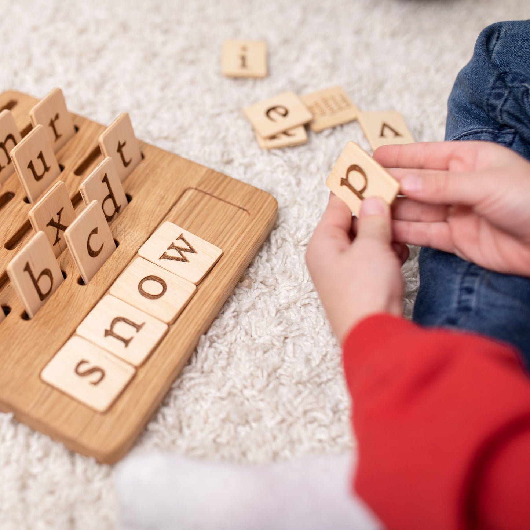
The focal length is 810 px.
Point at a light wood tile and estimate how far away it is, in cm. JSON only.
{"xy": [88, 373], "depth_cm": 37.7}
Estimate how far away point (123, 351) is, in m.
0.383
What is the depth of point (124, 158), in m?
0.442
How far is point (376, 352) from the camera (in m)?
0.345
